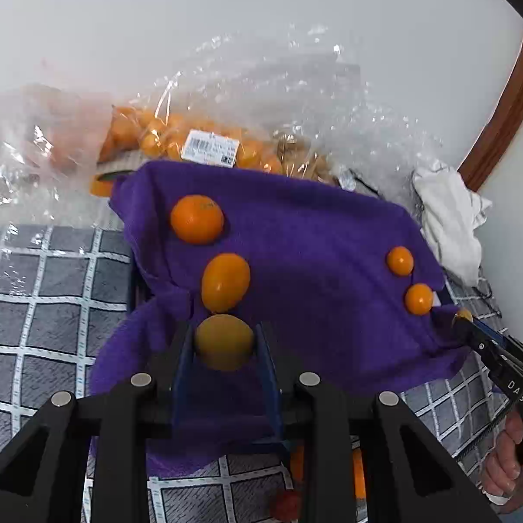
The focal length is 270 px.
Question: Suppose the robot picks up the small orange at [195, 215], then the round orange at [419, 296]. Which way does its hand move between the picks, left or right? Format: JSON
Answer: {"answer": "right"}

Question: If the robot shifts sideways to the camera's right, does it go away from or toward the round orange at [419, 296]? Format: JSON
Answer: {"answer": "toward"}

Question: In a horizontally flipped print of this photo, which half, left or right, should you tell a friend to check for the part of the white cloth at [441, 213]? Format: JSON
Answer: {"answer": "left"}

